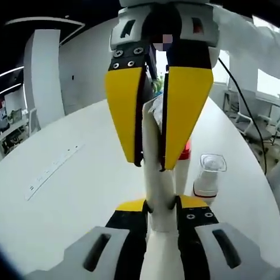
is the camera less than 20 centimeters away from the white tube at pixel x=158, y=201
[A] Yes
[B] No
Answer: A
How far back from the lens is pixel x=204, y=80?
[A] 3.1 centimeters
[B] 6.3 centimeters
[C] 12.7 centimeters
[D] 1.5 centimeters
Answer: B
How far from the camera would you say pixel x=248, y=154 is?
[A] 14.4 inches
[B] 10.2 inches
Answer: B
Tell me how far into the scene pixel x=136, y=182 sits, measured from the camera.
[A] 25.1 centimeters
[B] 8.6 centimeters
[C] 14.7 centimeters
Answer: A
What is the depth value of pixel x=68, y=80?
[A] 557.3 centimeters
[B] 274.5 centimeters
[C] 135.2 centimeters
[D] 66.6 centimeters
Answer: B
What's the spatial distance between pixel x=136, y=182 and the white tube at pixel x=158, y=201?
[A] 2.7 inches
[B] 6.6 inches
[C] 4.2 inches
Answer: B
